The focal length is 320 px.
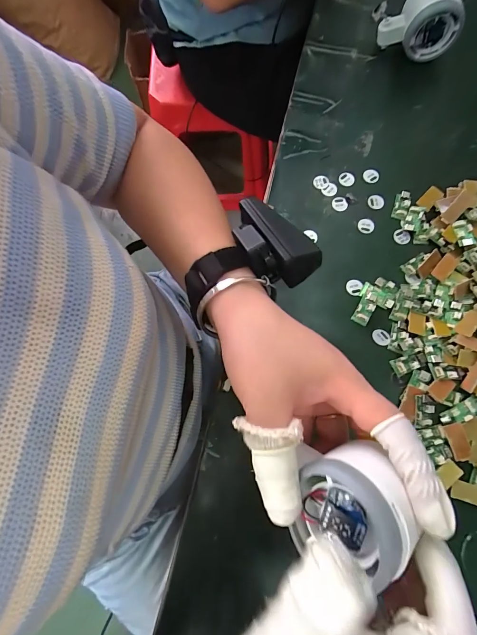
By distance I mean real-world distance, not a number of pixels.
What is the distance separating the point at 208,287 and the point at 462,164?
363mm

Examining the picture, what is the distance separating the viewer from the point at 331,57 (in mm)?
439

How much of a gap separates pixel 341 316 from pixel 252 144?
26.15 inches

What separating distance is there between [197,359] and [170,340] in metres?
0.07

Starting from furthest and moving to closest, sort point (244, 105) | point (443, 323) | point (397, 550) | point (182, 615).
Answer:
point (244, 105), point (443, 323), point (182, 615), point (397, 550)

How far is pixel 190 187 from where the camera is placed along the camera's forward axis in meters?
0.26

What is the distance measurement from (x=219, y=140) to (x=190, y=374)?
3.519ft

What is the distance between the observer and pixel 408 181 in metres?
0.36

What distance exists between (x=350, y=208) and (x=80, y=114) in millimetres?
271

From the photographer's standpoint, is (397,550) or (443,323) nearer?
(397,550)

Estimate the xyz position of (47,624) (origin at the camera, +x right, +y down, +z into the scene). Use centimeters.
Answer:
(-40.2, 64.8, 67.8)

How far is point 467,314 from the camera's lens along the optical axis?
0.31 m

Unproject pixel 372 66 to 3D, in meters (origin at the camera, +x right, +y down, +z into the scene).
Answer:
(0.183, -0.344, 0.440)

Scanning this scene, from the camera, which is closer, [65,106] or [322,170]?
[65,106]

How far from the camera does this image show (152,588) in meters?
0.39

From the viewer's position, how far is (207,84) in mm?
716

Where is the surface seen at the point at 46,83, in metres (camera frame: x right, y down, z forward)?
(-0.116, -0.142, 0.195)

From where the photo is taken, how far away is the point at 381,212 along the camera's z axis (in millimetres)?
356

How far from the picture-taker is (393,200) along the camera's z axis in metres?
0.36

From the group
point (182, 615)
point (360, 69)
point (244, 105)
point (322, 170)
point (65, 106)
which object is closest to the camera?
point (65, 106)

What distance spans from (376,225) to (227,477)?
30.5cm

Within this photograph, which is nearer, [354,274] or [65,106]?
[65,106]

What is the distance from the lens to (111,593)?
397 millimetres
